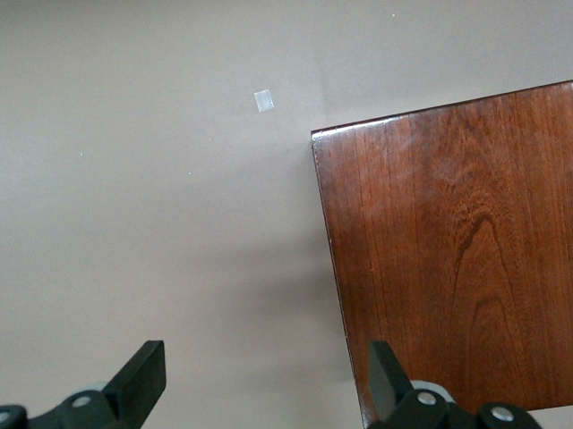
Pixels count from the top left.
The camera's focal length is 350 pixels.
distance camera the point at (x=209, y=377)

About 62.2 cm.

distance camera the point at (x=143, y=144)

About 56.1 cm.

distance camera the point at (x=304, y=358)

About 60.7 cm.

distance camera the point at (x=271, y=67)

About 53.4 cm.

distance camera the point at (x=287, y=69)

About 53.3 cm.

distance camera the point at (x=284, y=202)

About 56.6 cm.

